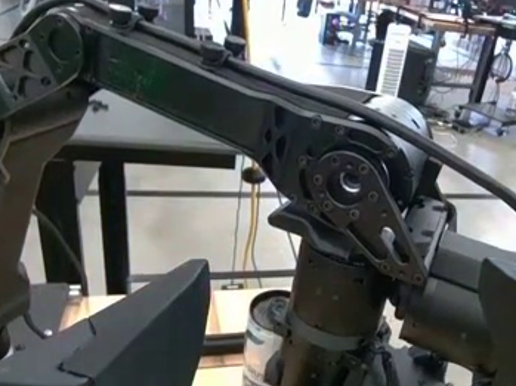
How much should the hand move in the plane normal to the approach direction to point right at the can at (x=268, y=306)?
Left by 4.7 centimeters, down by 19.3 centimeters
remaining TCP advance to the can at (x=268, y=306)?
27.7 centimeters
